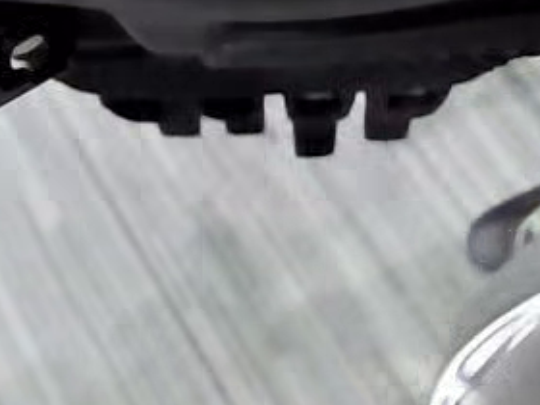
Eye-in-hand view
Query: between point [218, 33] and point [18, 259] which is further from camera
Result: Point [18, 259]
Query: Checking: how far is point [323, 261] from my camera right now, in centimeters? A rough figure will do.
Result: Approximately 64 cm
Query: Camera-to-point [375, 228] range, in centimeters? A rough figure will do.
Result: Approximately 62 cm
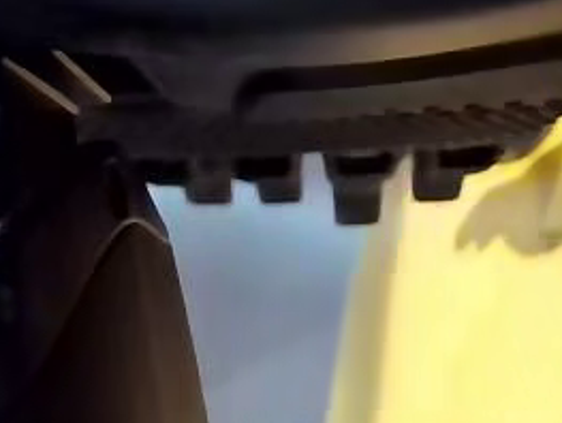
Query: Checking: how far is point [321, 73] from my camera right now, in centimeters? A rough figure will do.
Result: Approximately 7 cm
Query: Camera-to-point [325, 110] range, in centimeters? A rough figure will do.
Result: Approximately 8 cm
